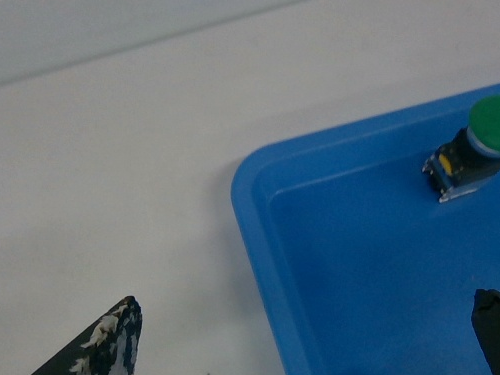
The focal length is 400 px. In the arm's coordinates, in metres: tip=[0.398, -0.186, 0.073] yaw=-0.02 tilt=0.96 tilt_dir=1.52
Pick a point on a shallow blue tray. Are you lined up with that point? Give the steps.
Shallow blue tray: pixel (370, 270)
Spot straight below the gripper: (288, 357)
Gap right in the image ≈ 0.058 m
Gap up in the image ≈ 0.057 m
Image right, in the arm's axes = (cos(yaw), sin(yaw)) = (cos(-0.02), sin(-0.02)) = (1.000, -0.020)
Image up, in the arm's axes = (-sin(yaw), cos(yaw)) = (0.020, 1.000)
Move = gap right × image right + gap up × image up = 0.058 × (1.000, -0.020) + 0.057 × (0.020, 1.000) = (0.059, 0.056) m
Target = tip + move = (0.398, -0.186) + (0.059, 0.056) = (0.457, -0.130) m
Distance to move = √(0.059² + 0.056²) = 0.081 m
Lined up (within 0.02 m)? 0.081 ≥ 0.02, so no
